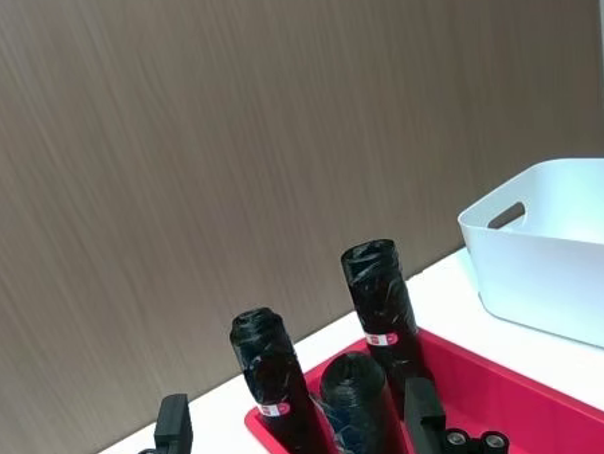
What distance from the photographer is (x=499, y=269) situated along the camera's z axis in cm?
53.9

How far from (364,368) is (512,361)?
0.28 m

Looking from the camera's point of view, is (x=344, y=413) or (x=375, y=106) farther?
(x=375, y=106)

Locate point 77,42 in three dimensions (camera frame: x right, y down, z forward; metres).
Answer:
(-0.211, -0.173, 0.484)

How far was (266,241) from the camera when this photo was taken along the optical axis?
24.14 inches

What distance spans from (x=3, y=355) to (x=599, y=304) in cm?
55.2

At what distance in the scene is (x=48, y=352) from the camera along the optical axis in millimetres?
518

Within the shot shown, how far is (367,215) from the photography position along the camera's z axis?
0.68m

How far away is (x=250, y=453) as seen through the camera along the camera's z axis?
0.50 meters

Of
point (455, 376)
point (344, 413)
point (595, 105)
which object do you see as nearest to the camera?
point (344, 413)

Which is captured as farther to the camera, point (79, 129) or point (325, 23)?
point (325, 23)

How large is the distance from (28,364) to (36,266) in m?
0.10

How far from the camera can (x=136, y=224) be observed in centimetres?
53.9

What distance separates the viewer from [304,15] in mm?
585

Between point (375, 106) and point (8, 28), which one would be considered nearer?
point (8, 28)

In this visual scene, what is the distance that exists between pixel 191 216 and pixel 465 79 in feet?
1.34

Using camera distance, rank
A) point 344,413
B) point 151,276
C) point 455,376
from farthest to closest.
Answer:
point 151,276, point 455,376, point 344,413

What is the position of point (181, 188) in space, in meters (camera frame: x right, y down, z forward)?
(-0.128, -0.040, 0.555)

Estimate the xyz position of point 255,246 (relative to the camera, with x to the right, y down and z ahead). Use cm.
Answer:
(-5.4, 2.2, 60.8)

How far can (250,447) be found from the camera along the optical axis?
0.51 metres

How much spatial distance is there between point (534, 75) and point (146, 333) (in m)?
0.63

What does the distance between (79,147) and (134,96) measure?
7.4 cm

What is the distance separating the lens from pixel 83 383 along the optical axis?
21.26 inches
